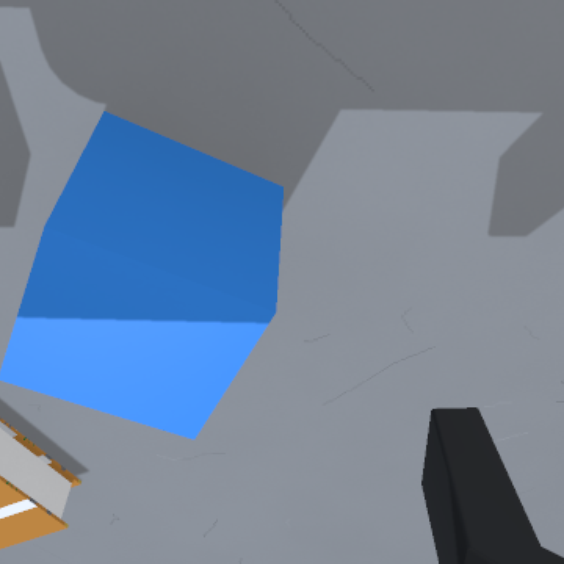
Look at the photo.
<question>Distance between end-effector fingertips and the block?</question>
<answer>3.1 cm</answer>
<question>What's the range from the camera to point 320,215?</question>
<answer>13.5 cm</answer>
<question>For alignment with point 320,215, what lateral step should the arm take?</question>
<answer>right 2.9 cm</answer>
